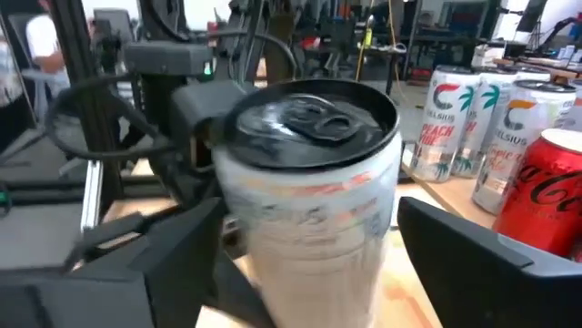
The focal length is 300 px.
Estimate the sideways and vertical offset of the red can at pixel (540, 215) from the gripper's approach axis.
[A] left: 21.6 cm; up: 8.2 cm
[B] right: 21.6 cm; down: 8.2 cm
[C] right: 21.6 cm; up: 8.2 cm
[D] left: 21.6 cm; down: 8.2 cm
B
